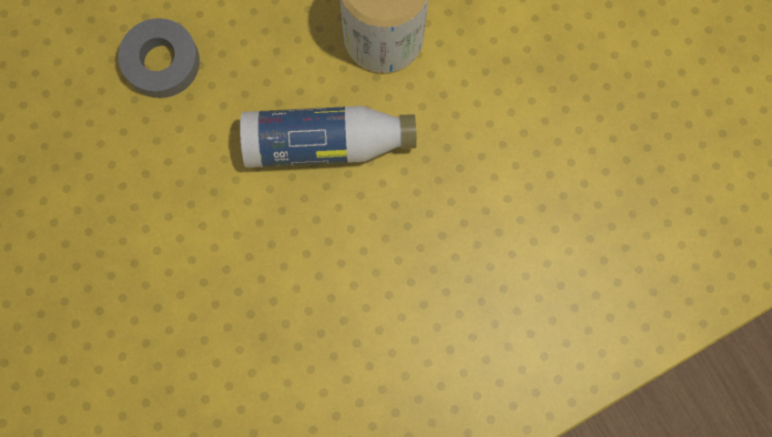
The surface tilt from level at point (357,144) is 38 degrees.
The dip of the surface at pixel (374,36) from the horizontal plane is 90 degrees.
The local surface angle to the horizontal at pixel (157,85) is 0 degrees.
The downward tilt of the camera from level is 78 degrees.
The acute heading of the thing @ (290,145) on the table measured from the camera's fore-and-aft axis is 84 degrees.
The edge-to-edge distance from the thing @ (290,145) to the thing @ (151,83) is 64mm.
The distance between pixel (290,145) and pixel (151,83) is 146mm.
